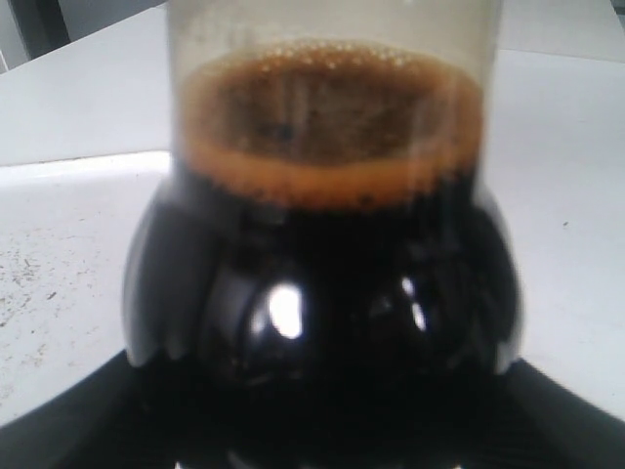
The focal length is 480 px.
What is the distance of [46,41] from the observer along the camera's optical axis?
0.89m

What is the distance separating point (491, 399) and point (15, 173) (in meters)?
0.39

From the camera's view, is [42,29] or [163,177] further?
[42,29]

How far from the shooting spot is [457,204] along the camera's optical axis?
0.35 meters

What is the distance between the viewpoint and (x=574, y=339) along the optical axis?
0.810 feet

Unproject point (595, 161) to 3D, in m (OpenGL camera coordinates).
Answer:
(0.226, 0.041, -0.386)

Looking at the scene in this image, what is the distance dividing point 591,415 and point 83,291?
27.0 cm

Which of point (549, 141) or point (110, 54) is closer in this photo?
point (549, 141)

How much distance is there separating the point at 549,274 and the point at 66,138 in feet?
1.28

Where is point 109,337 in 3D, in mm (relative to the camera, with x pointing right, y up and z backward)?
(-105, -65, -253)

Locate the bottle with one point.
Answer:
[332,283]

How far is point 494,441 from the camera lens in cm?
8.4

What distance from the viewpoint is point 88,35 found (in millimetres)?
639

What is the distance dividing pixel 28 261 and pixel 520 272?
0.30 metres

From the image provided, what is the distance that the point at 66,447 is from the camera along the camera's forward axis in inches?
2.48

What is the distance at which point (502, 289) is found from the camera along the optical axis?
27.9 centimetres

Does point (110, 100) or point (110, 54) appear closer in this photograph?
point (110, 100)

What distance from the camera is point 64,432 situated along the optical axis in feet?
0.22
